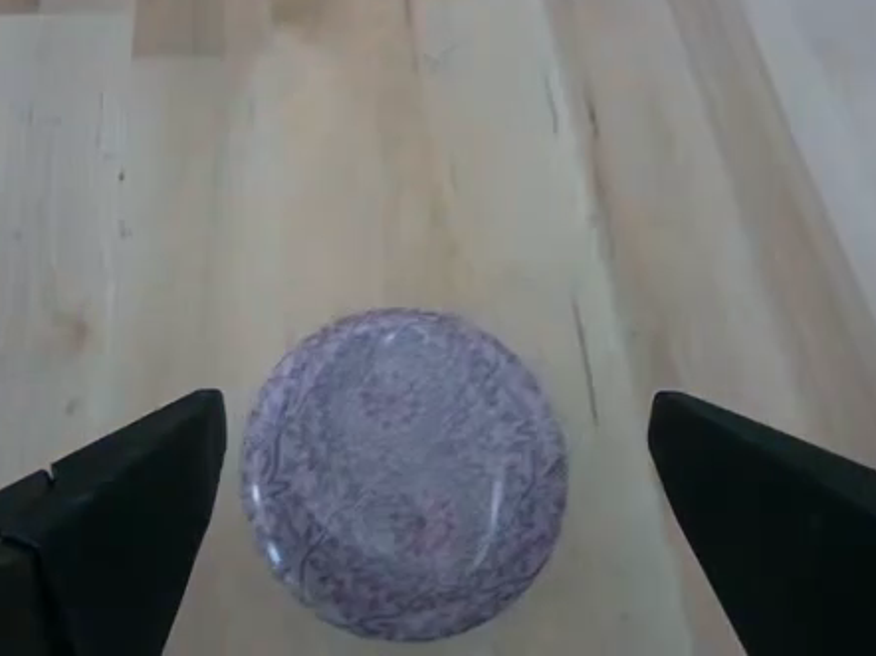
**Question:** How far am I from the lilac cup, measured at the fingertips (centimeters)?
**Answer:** 1.4 cm

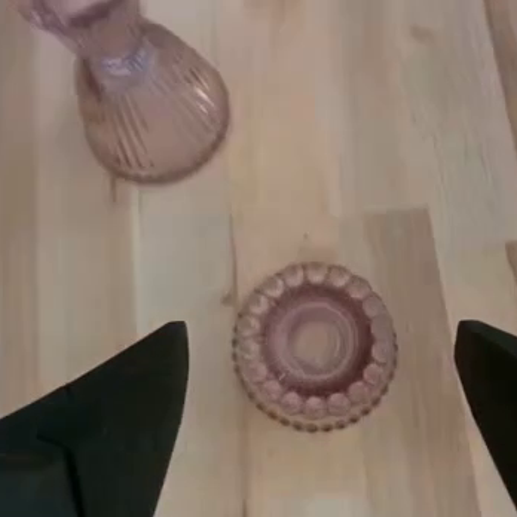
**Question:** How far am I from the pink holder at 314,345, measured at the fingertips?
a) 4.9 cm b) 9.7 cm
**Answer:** b)

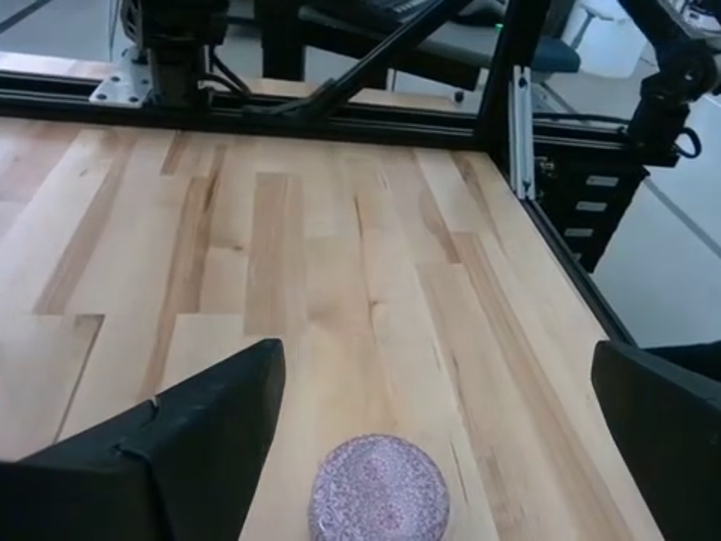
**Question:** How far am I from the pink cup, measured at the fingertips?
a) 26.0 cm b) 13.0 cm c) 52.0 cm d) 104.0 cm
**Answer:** b)

